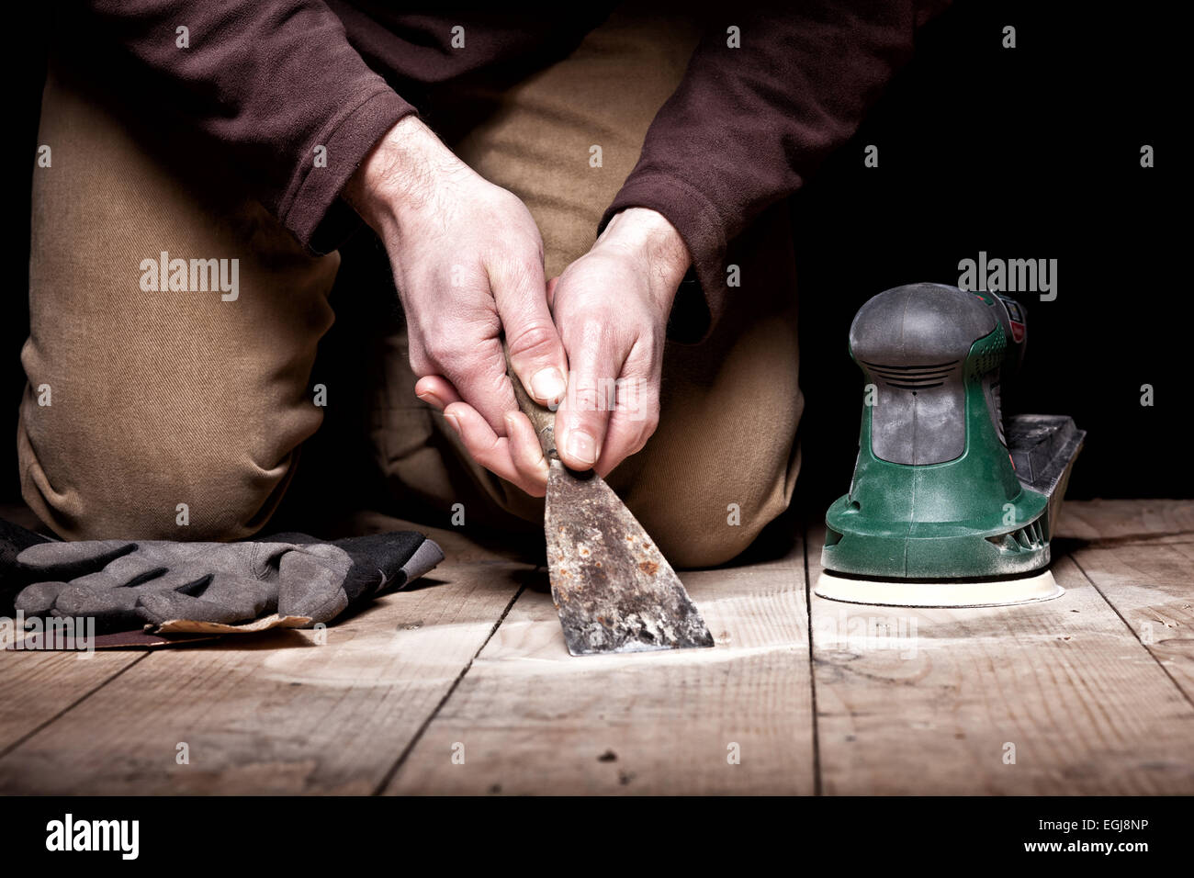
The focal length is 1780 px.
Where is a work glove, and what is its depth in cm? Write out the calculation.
Location: (216, 577)
Endpoints: (23, 588), (442, 559)
Apparent size = sqrt((442 - 23)**2 + (588 - 559)**2) = 420 px
Actual size ~ 21.5 cm
Depth = focal length * actual size / apparent size = 1780 * 21.5 / 420 = 91.1 cm
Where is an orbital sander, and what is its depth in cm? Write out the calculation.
Location: (946, 460)
Endpoints: (946, 286), (946, 606)
Apparent size = 606 - 286 = 320 px
Actual size ~ 17.2 cm
Depth = focal length * actual size / apparent size = 1780 * 17.2 / 320 = 95.7 cm
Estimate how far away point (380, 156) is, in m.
0.905
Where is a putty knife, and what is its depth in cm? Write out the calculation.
Location: (605, 563)
Endpoints: (510, 369), (656, 648)
Apparent size = sqrt((656 - 510)**2 + (648 - 369)**2) = 315 px
Actual size ~ 14.9 cm
Depth = focal length * actual size / apparent size = 1780 * 14.9 / 315 = 84.2 cm
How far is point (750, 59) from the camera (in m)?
0.981
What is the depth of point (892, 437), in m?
0.965
